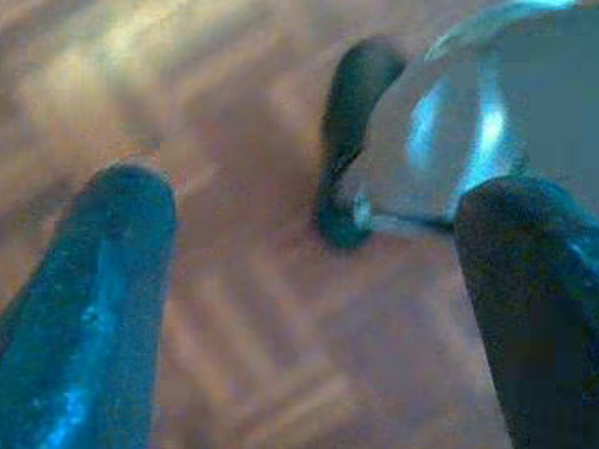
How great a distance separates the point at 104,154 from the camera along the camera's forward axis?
0.626 m

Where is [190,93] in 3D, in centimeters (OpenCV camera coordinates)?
(-10.5, -12.5, 62.0)

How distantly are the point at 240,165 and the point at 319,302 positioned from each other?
15.4 centimetres

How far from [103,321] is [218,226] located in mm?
580

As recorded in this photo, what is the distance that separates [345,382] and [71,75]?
1.311 ft

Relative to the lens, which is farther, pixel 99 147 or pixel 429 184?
pixel 99 147

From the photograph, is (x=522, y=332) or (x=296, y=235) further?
(x=296, y=235)

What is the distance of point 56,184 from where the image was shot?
629 millimetres

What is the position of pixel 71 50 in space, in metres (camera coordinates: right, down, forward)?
(-0.218, -0.166, 0.609)

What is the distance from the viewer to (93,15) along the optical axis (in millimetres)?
605

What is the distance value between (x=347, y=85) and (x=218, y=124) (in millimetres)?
128

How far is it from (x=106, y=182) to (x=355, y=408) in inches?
24.25

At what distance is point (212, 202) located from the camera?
2.090ft

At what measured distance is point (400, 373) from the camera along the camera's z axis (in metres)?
0.669

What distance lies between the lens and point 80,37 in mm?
608

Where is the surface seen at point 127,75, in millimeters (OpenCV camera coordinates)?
(-164, -142, 615)

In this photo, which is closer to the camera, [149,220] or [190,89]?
[149,220]

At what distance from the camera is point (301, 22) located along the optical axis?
2.012 ft

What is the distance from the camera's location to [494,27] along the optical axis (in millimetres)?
262

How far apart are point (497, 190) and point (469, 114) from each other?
174 mm

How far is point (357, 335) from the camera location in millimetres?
662

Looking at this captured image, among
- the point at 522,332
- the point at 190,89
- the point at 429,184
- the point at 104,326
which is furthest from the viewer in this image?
the point at 190,89

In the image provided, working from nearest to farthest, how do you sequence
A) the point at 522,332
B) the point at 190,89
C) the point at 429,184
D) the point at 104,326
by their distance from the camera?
the point at 104,326 < the point at 522,332 < the point at 429,184 < the point at 190,89
